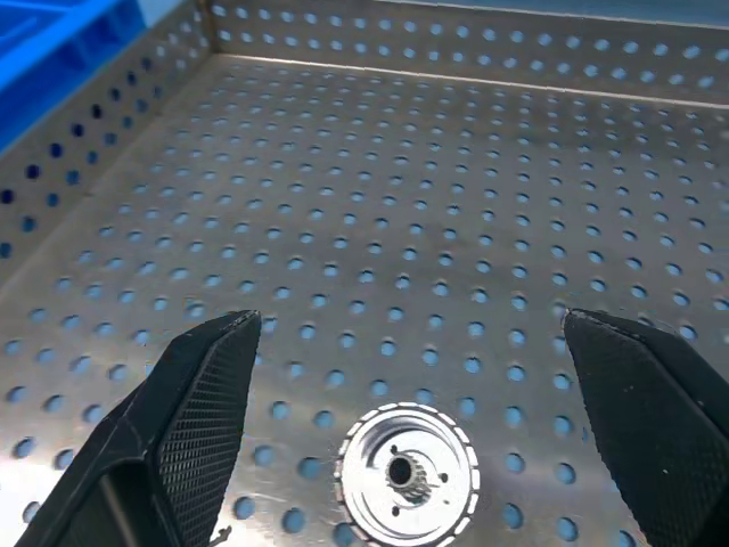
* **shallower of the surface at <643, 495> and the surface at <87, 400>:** the surface at <643, 495>
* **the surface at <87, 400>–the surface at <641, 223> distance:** 32 centimeters
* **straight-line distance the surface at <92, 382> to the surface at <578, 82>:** 39 centimeters
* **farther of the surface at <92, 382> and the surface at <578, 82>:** the surface at <578, 82>
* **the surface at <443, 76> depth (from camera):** 37 centimeters
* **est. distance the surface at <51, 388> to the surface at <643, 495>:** 24 centimeters
